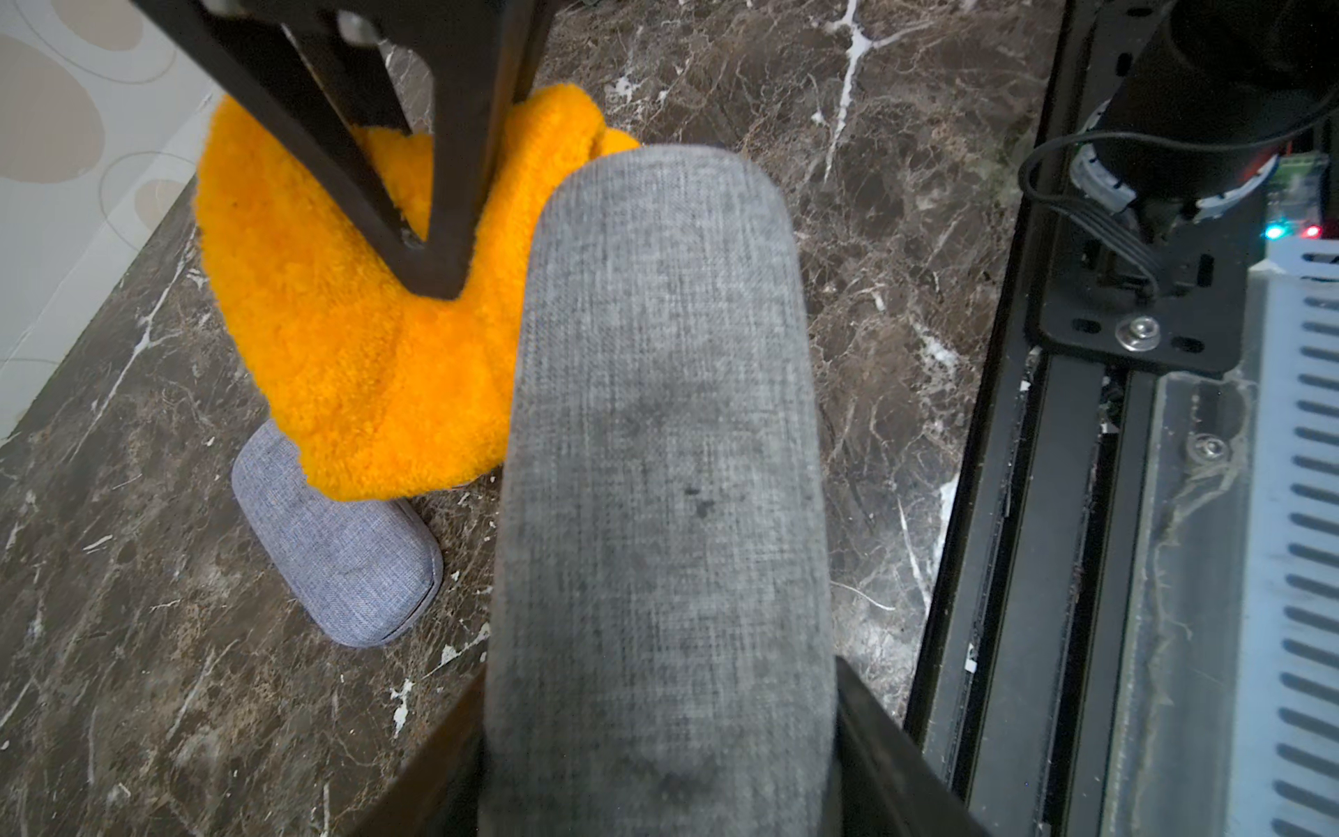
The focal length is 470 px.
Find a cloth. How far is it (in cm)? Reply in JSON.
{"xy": [662, 692], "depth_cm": 7.1}
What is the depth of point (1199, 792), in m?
0.159
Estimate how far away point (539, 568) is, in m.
0.076
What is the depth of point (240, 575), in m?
0.296
